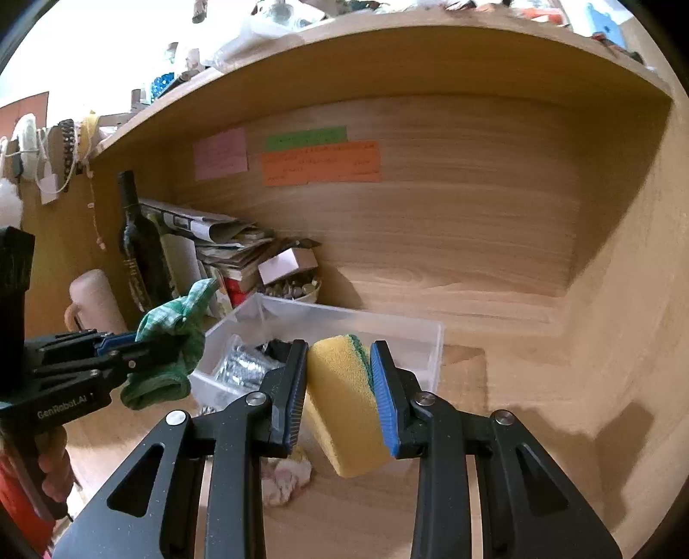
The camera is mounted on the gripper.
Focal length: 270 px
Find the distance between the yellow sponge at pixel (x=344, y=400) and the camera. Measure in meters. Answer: About 0.101 m.
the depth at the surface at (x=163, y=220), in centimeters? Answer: About 37.2 cm.
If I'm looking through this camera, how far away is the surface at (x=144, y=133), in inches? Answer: About 10.1 in.
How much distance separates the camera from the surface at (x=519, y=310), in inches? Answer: About 14.3 in.
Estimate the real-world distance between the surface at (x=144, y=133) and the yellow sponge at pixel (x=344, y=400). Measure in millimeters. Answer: About 413 mm.
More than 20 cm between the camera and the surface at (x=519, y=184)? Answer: Yes.
